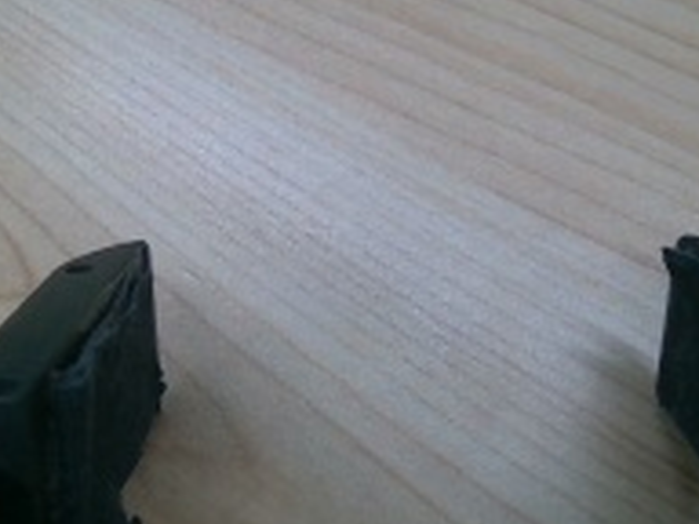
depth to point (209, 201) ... 12.2 cm
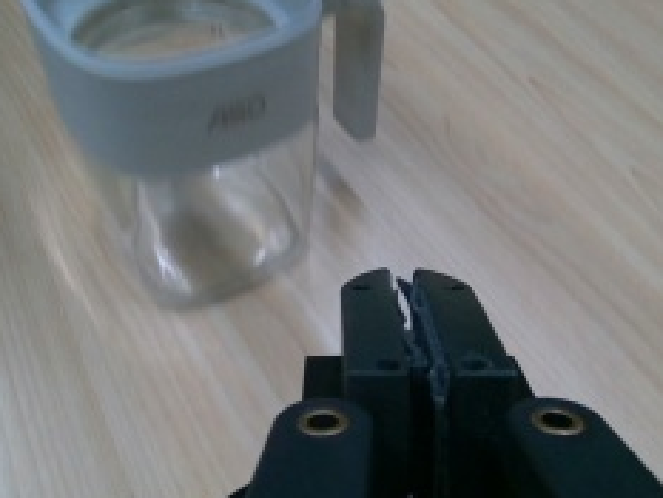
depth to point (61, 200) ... 25.9 cm
